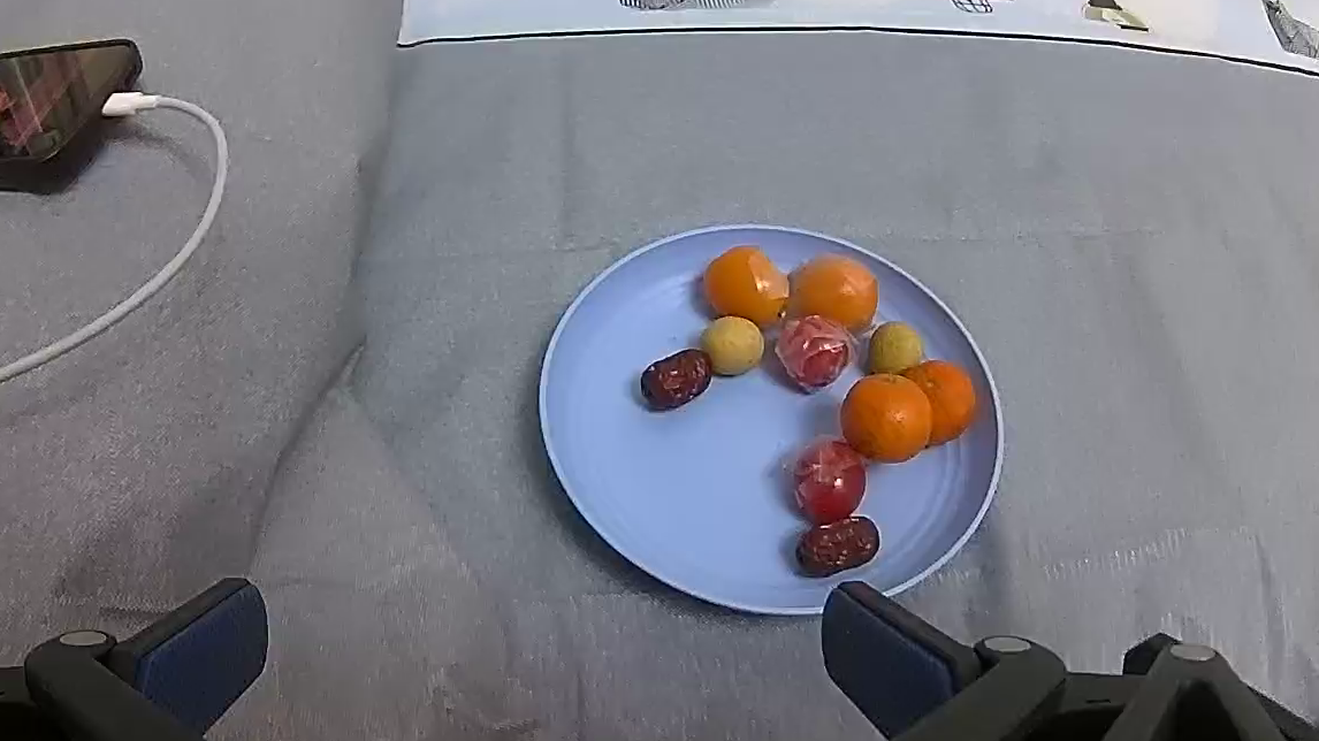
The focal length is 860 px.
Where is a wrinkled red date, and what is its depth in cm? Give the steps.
Pixel: (675, 377)
Endpoints: (644, 394), (709, 366)
Apparent size = √((709 − 644)² + (394 − 366)²) = 71 px
Physical size ≈ 3.1 cm
Distance = focal length × physical size / apparent size = 860 × 3.1 / 71 = 37.5 cm
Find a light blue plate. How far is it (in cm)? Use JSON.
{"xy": [687, 493], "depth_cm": 34.8}
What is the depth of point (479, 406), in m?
0.385
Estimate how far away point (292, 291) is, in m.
0.312
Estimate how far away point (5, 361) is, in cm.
23.1
